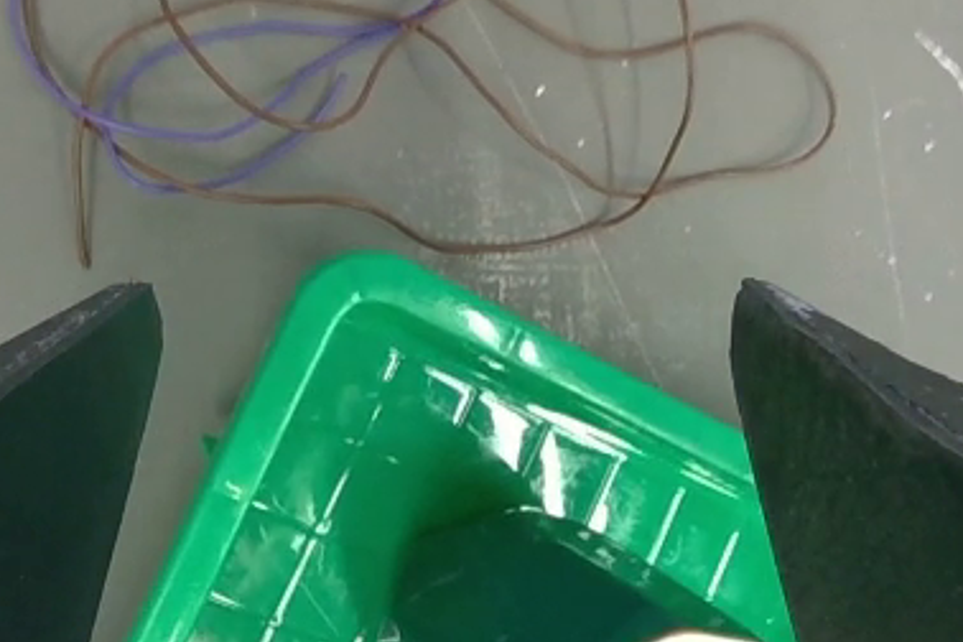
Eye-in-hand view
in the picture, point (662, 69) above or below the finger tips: Above.
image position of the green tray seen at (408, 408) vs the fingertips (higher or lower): Lower.
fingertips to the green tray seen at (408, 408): 14.7cm.
